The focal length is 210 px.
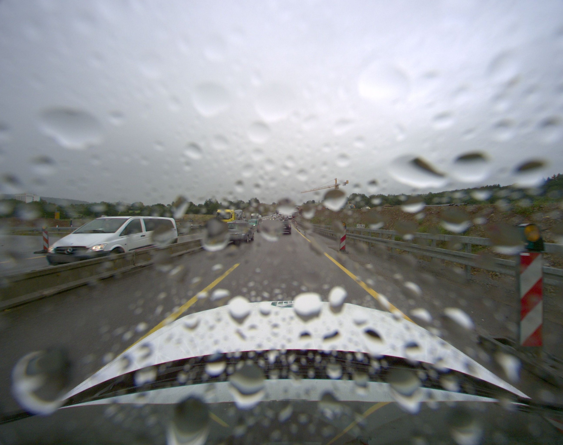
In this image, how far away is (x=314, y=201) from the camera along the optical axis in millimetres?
29954

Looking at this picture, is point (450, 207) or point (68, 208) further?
point (450, 207)

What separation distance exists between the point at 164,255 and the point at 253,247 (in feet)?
16.9

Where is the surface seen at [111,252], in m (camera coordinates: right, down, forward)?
(-6.12, 1.09, 7.42)

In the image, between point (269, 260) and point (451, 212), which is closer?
point (269, 260)

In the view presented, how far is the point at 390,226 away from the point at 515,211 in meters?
10.7

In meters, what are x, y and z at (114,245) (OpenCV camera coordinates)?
(-6.12, 0.87, 7.53)

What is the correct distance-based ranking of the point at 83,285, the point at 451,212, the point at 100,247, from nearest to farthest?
the point at 83,285 → the point at 100,247 → the point at 451,212

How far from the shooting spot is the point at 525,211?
37.5 ft

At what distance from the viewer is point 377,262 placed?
312 inches

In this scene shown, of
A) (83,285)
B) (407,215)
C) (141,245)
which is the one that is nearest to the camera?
(83,285)

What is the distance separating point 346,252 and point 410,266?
3.39m

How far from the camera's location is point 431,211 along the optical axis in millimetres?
19116

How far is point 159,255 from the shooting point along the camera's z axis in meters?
8.34

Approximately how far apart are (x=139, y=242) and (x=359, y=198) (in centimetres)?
991

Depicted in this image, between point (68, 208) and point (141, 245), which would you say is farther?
point (68, 208)

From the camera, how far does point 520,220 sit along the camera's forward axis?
1108 cm

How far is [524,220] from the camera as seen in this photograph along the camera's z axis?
1073 centimetres

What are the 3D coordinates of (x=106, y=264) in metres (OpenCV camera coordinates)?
(-5.03, 1.20, 5.94)

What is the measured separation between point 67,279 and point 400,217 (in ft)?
82.2

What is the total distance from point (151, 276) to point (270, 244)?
7.91m

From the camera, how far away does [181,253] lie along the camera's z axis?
390 inches

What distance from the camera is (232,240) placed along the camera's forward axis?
14154mm
